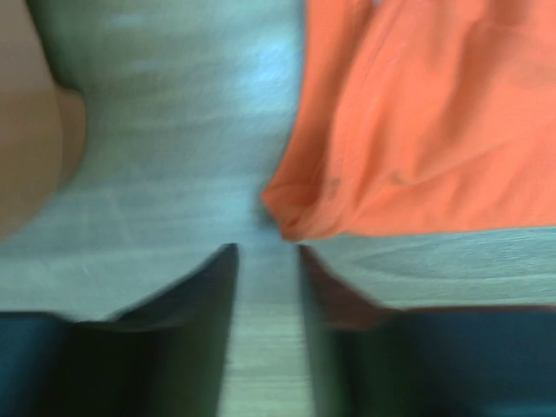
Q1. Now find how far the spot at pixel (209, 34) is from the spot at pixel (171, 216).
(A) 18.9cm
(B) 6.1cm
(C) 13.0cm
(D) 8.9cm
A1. D

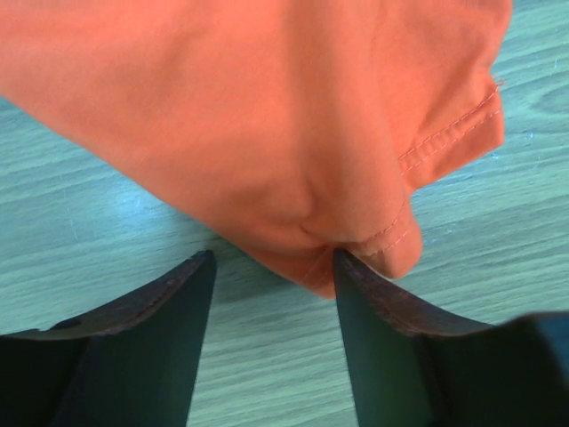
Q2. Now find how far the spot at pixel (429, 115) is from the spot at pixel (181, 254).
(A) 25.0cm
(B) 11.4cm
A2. B

